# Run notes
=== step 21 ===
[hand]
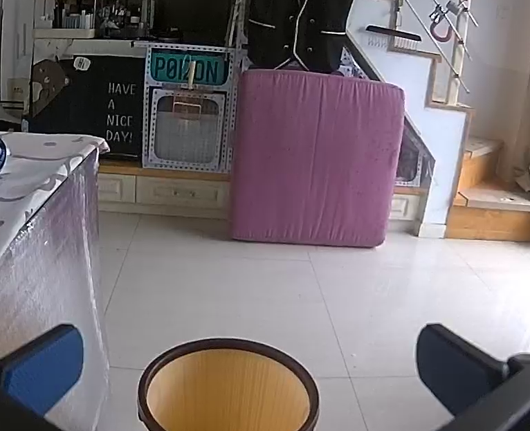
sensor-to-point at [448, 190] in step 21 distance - 246 cm
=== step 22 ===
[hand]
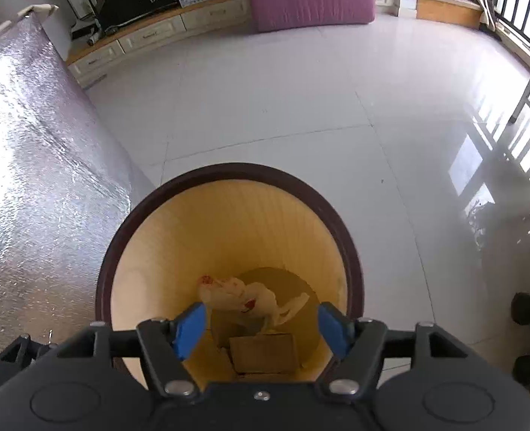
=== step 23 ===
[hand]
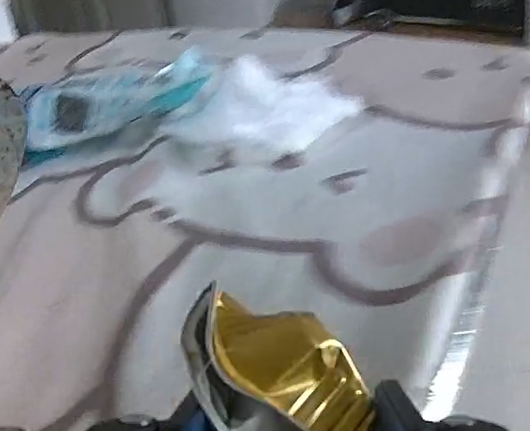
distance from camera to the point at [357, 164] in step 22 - 85 cm
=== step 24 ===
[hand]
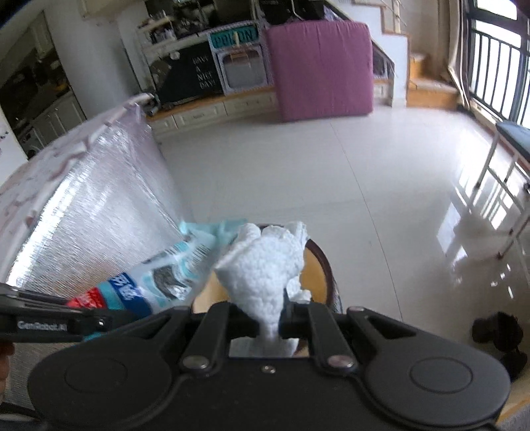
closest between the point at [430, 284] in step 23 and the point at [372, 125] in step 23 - The point at [430, 284] in step 23
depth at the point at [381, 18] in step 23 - 210 cm
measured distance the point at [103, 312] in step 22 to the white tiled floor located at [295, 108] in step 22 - 98 cm
